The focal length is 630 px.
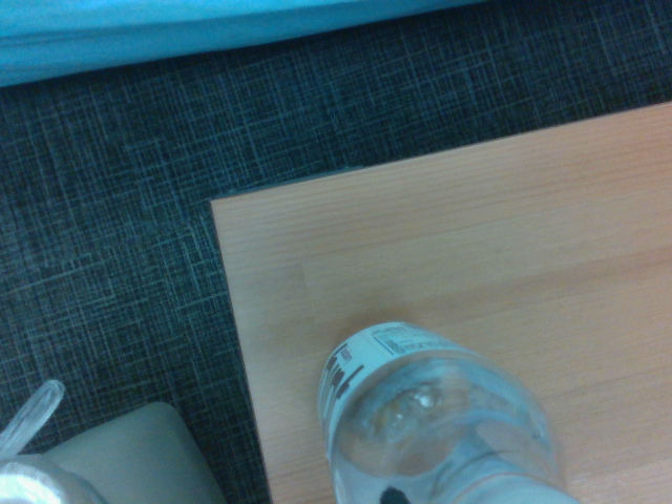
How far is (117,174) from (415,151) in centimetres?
37.2

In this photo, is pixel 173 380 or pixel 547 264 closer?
pixel 547 264

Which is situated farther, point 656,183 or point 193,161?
point 193,161

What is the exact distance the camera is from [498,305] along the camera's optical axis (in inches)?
12.47

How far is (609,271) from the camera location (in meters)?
0.319

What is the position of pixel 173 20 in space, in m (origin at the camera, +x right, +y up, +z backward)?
(-0.145, 0.200, -0.569)

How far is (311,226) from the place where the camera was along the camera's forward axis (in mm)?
315

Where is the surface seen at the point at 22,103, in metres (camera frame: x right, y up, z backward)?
(-0.389, 0.176, -0.794)

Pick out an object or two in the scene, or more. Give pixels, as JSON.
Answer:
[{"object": "bottle", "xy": [436, 420]}]

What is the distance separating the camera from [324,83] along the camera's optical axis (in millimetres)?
804

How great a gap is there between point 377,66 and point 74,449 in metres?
0.551

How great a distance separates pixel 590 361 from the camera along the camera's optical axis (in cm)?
31.7

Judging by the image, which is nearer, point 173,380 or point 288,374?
point 288,374

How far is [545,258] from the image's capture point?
0.318 m

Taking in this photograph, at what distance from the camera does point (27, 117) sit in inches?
31.24

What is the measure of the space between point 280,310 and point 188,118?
21.38 inches

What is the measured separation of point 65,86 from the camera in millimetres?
796

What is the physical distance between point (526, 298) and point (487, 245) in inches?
1.29
